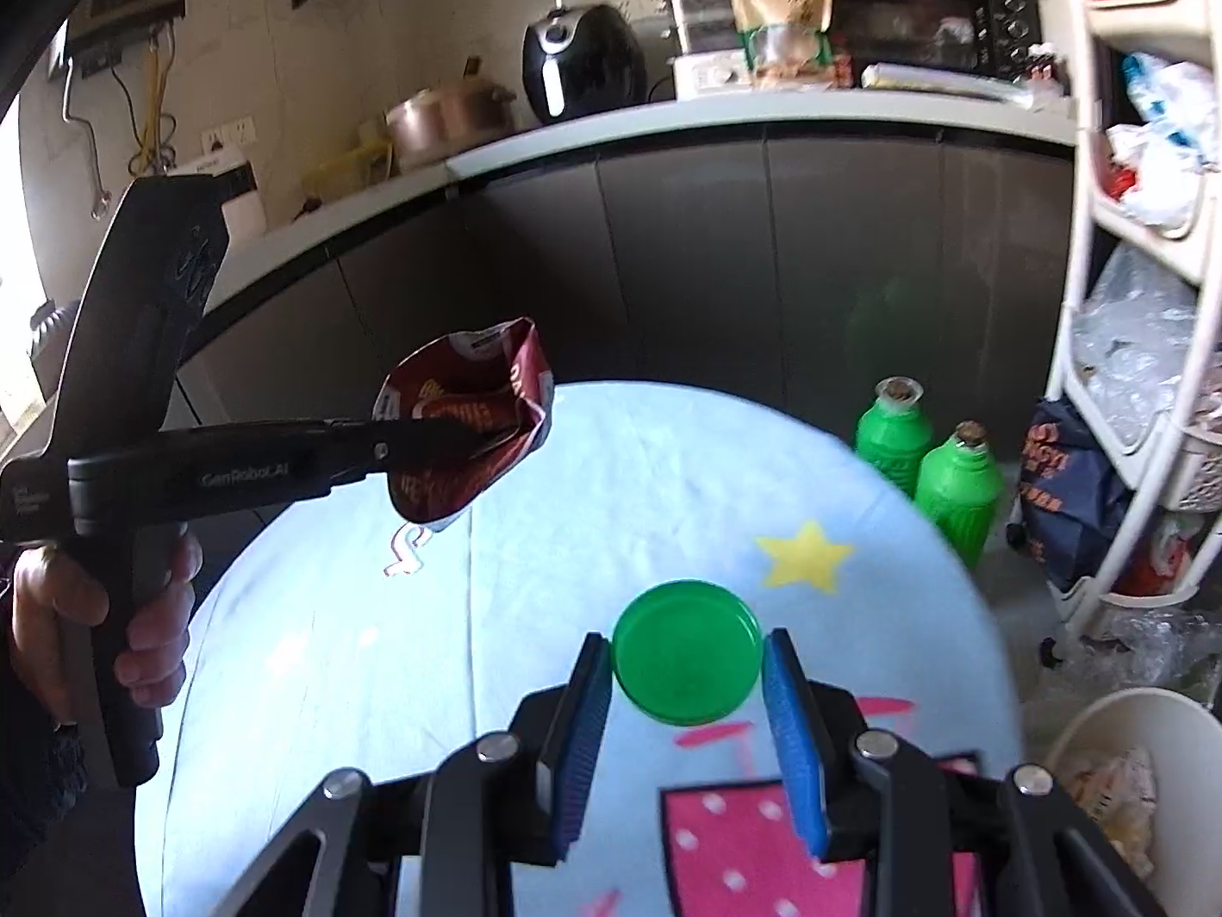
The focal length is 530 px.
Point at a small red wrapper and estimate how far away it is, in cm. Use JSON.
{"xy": [489, 380], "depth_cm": 19.3}
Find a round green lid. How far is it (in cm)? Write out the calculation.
Pixel: (685, 645)
Opposite edges: (687, 581), (687, 725)
Size in pixels = 725 − 581 = 144 px
True size ≈ 3.6 cm
Depth = focal length × true size ÷ size in pixels = 530 × 3.6 ÷ 144 = 13.2 cm
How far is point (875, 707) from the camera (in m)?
0.197
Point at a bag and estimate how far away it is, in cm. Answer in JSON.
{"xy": [1073, 496], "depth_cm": 63.1}
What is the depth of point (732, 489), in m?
0.309
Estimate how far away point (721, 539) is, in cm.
28.1
